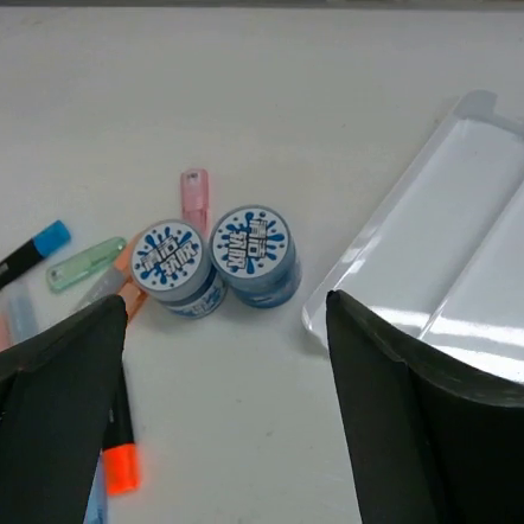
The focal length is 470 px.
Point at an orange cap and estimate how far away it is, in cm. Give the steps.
Location: (119, 459)
Edge pixels: (118, 446), (124, 492)
Size in pixels = sqrt((124 - 118)^2 + (492 - 446)^2) = 46 px
True size ≈ 3.3 cm
Depth = focal length * true size / size in pixels = 470 * 3.3 / 46 = 33.7 cm
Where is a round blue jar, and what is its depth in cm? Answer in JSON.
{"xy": [254, 251], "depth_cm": 35.0}
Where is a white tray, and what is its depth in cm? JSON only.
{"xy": [485, 256], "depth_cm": 37.5}
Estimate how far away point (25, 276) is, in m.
0.470
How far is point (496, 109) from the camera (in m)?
0.435
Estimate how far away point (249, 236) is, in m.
0.357
